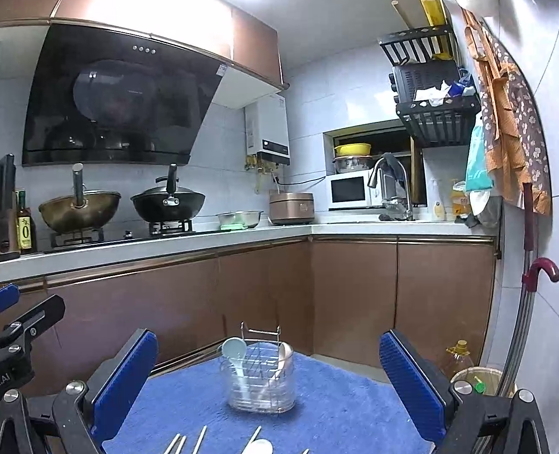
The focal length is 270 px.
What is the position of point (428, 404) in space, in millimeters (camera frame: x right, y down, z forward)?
(50, 56, 61)

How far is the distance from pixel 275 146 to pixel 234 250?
110.3 cm

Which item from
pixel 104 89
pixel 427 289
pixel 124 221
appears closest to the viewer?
pixel 104 89

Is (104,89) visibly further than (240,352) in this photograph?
Yes

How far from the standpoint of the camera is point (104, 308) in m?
0.554

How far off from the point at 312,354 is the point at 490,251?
1057mm

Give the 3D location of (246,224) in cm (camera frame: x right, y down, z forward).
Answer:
(-17.1, -1.3, 136.7)

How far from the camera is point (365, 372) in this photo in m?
1.156

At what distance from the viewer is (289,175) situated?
6.744 feet

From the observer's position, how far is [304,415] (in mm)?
413

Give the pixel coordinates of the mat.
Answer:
(359, 412)

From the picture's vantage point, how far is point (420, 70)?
0.994 m

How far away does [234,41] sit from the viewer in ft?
3.770

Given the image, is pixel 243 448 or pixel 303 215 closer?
pixel 243 448

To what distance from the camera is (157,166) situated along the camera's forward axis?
4.149 ft

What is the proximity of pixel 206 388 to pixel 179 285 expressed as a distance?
33.6cm

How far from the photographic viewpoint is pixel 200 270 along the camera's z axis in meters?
0.811

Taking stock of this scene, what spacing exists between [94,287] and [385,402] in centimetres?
72.8
